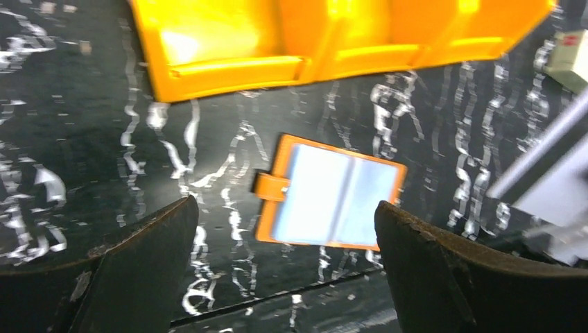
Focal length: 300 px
Along the camera's viewing axis, point <404, 266> is 11.1 cm out.
From where the picture was taken, point <461, 114> is about 37.3 cm away.
In terms of distance to the camera, between point <505, 66> and point <413, 17> the larger belongs to point <505, 66>.
Of point <135, 272> and point <429, 32>, the one in front from the camera's view is point <135, 272>.
Seen from the camera, point <395, 161> lies at a depth of 34.3 cm.
